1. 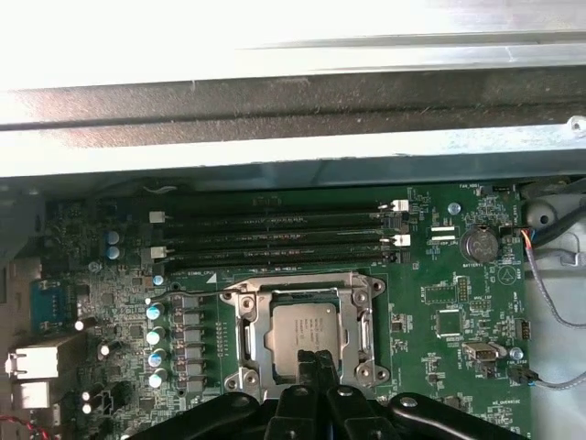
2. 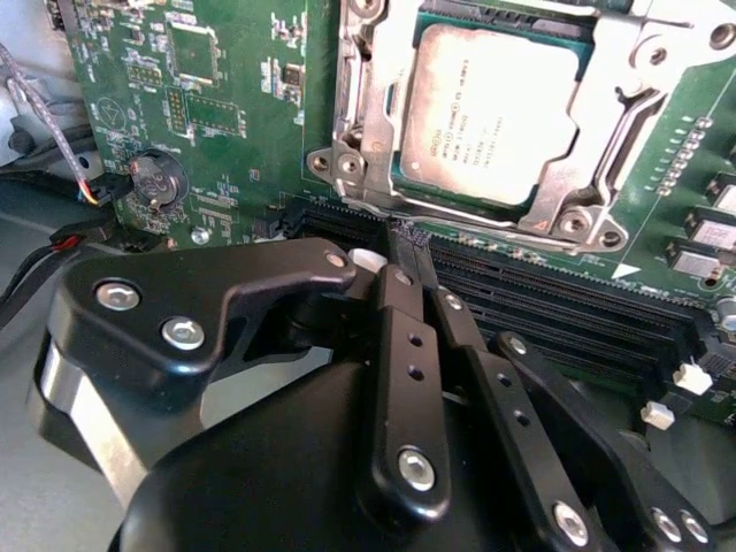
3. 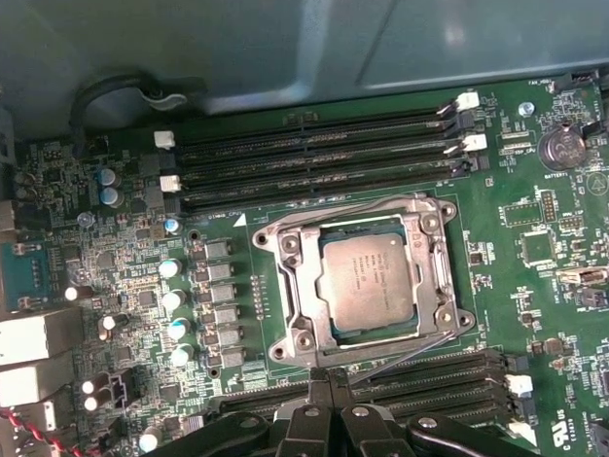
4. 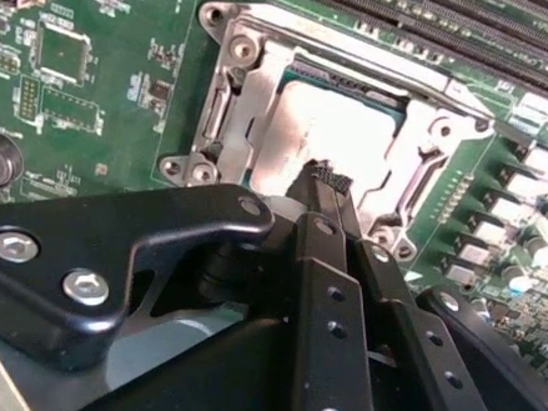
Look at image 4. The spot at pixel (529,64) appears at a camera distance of 15 cm.
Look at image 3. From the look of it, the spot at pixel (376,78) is 18 cm from the camera.
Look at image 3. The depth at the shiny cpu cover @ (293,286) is 18 cm.
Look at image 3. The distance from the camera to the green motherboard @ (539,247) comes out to 20 cm.
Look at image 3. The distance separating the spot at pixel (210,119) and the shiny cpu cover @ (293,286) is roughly 9 cm.
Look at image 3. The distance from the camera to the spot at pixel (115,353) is 18 cm.
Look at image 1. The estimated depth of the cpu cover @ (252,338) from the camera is 22 cm.
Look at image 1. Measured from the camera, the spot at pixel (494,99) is 8 cm away.
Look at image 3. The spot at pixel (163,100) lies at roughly 17 cm from the camera.
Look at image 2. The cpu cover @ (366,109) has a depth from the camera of 13 cm.
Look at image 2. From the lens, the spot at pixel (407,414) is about 7 cm away.
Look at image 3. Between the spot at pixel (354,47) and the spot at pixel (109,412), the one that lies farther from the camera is the spot at pixel (109,412).
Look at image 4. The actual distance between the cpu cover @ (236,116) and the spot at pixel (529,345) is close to 16 cm.
